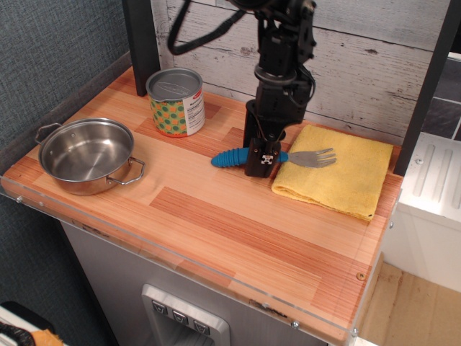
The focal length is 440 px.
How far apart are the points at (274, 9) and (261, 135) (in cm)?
13.6
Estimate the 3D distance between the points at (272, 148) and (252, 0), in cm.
15.9
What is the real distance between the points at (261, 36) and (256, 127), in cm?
11.9
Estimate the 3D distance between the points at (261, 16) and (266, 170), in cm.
15.6
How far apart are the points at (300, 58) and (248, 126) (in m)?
0.12
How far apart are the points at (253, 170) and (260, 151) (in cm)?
3.6
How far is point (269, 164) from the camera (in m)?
0.46
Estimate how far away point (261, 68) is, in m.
0.41
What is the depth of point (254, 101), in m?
0.48
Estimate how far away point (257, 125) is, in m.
0.50
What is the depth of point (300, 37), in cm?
37.5
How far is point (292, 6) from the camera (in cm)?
34.9
